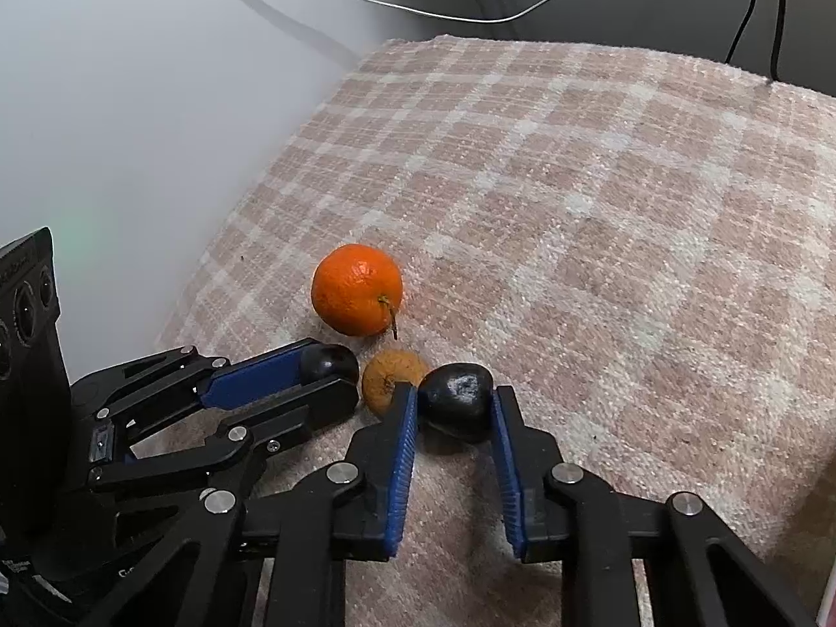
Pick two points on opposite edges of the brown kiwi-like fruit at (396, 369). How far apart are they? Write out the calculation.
Real size ≈ 2.5 cm
Edges: (363, 399), (415, 353)
Apparent size = √((415 - 363)² + (399 - 353)²) = 69 px
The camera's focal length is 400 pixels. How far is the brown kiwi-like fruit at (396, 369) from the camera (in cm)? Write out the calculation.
Distance from the camera = focal length · real size / apparent size = 400 · 2.5 / 69 = 14.5 cm
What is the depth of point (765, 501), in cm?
7.8
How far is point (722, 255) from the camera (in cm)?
11.8
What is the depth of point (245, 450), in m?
0.110
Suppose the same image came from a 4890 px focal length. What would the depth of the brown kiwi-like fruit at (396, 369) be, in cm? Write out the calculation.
Distance from the camera = focal length · real size / apparent size = 4890 · 2.5 / 69 = 177.2 cm
